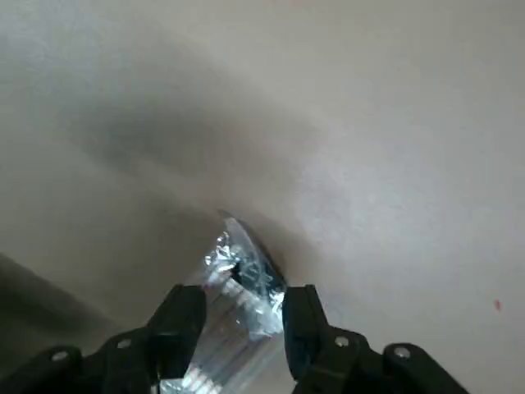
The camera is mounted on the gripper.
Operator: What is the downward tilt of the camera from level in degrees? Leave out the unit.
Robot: 82
